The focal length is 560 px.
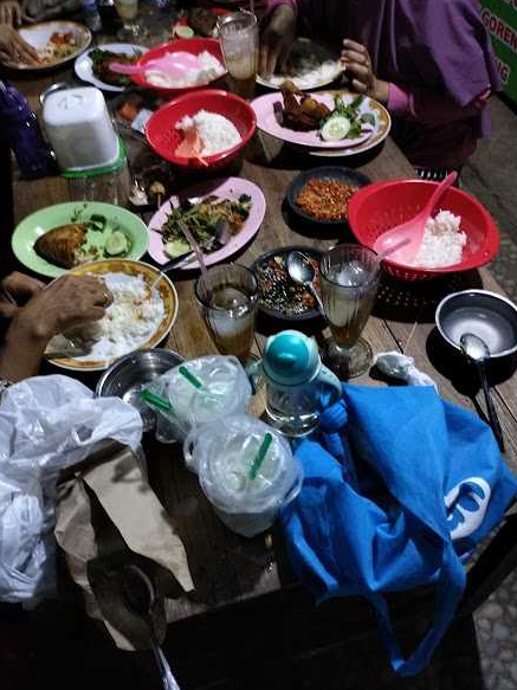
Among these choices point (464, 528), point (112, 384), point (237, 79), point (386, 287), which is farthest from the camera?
point (237, 79)

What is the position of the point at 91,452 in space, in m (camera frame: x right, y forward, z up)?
(-0.39, 1.30, -0.25)

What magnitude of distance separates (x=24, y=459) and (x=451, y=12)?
2.53 metres

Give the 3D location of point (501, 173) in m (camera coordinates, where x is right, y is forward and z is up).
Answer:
(1.97, 4.50, 1.40)

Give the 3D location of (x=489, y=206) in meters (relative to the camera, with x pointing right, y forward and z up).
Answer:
(1.77, 4.25, 1.06)

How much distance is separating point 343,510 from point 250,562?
0.93ft

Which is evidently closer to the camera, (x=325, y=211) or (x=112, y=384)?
(x=112, y=384)

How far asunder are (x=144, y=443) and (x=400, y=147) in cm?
216

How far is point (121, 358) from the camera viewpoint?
1627 millimetres

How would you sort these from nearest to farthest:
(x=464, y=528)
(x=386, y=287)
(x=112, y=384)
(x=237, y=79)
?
(x=464, y=528)
(x=112, y=384)
(x=386, y=287)
(x=237, y=79)

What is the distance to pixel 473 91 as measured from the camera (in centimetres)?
256

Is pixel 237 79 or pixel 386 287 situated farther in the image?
pixel 237 79

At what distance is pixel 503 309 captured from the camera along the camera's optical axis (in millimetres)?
1710

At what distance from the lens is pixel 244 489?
1.24 meters

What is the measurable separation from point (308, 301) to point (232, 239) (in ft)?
1.34

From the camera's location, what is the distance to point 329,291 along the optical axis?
1.52 metres

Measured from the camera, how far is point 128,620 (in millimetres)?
1235

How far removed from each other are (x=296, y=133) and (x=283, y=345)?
4.67ft

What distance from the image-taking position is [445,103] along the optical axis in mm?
2620

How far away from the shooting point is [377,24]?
2603 mm

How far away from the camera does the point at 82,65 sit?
2.90 metres

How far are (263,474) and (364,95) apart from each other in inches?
76.2

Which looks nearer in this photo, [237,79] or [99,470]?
[99,470]
